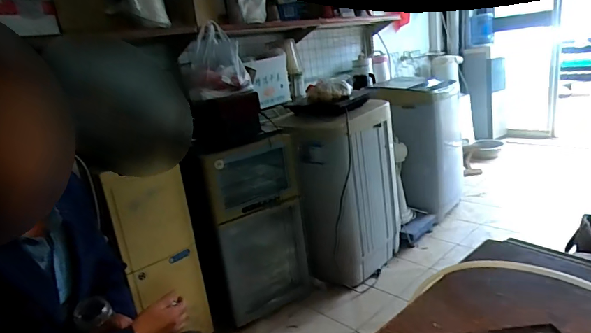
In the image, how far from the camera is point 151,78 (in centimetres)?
178.1

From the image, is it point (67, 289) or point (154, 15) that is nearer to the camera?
point (67, 289)

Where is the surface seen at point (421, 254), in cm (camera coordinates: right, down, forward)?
(63.2, 44.3, 202.3)

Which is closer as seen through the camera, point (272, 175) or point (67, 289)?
point (67, 289)

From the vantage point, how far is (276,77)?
7.142 feet

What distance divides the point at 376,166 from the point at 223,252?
79.2 cm

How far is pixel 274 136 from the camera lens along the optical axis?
1629mm

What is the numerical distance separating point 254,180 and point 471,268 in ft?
4.193

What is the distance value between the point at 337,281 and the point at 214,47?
3.611ft

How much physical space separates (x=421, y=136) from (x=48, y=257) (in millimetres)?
1978

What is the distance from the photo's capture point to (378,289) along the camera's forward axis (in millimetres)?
1769

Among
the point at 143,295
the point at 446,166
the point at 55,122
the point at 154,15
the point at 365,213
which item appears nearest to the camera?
the point at 55,122

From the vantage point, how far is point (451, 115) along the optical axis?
8.007 ft

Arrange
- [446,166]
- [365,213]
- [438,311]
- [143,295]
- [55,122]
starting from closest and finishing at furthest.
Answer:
[438,311] < [55,122] < [143,295] < [365,213] < [446,166]

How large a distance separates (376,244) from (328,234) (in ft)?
0.955

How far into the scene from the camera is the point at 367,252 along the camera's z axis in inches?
72.33

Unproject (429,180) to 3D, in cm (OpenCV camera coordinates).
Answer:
(75.3, 8.1, 227.1)

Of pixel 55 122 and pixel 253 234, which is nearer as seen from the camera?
pixel 55 122

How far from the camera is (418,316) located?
48.2 cm

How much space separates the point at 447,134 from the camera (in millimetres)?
2447

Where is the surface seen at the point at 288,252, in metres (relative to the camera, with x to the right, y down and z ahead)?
(-0.029, 0.374, 1.763)

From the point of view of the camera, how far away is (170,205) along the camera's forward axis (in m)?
1.328

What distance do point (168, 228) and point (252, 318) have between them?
0.582m
